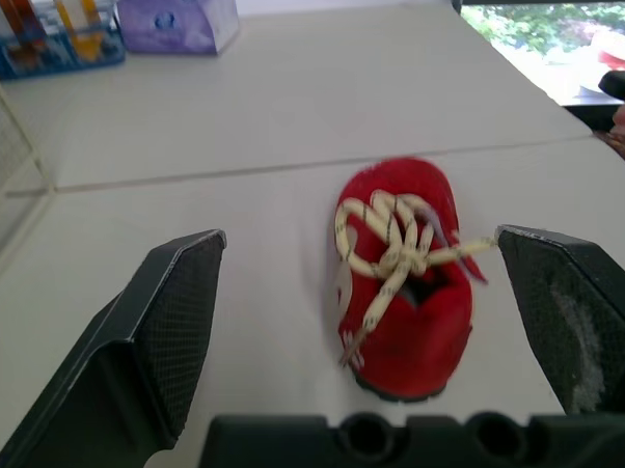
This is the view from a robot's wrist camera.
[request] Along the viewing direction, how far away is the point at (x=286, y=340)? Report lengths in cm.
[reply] roughly 20.6 cm
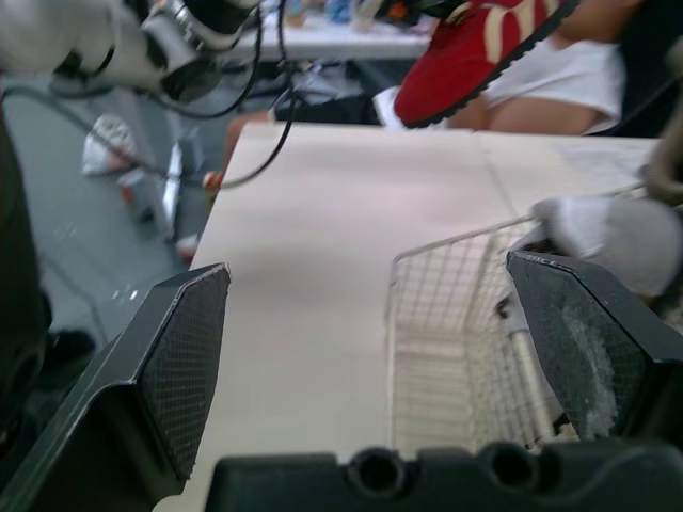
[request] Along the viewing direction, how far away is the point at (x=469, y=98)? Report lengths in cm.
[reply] roughly 31.8 cm
